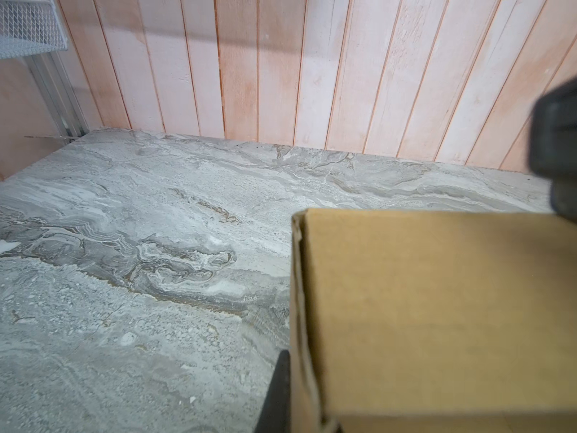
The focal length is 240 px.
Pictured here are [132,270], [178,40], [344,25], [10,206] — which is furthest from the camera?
[178,40]

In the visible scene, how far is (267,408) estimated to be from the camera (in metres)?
0.065

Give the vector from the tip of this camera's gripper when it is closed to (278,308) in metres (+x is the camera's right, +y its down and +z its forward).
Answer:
(-0.011, 0.024, 0.124)

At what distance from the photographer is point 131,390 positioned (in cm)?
16.5

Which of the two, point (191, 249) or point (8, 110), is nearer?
point (191, 249)

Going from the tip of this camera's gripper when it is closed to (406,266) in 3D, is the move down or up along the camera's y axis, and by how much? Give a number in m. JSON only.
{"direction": "up", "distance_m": 0.042}

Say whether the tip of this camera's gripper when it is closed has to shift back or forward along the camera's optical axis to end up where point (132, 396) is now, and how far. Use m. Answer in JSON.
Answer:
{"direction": "forward", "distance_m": 0.070}

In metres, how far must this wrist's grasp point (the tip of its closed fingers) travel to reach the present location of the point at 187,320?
0.144

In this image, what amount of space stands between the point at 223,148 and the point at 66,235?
10.19 inches

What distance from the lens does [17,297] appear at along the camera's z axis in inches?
8.32

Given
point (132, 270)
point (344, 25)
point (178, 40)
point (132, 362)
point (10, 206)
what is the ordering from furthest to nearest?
point (178, 40) → point (344, 25) → point (10, 206) → point (132, 270) → point (132, 362)

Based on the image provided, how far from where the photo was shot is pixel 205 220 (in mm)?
301

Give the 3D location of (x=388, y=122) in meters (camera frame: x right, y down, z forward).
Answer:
(0.191, -0.166, 0.459)

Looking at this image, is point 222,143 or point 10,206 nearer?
point 10,206

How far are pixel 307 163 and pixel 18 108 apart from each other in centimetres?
47.8

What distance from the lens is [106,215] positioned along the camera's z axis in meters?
0.297

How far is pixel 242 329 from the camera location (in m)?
0.201

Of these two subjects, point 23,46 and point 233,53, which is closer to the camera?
point 23,46

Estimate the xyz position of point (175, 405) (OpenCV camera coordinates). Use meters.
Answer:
(-0.075, 0.117, 0.160)

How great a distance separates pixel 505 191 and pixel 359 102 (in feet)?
0.967

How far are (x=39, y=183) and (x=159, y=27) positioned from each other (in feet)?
0.928

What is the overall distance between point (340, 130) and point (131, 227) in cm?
37.8

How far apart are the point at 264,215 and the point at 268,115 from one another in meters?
0.234

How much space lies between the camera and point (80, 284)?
224 mm

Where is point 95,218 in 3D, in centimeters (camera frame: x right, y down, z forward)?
(-22.5, 0.2, 29.1)

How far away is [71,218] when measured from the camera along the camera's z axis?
0.288 metres

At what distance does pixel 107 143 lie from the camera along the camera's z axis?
0.438 meters
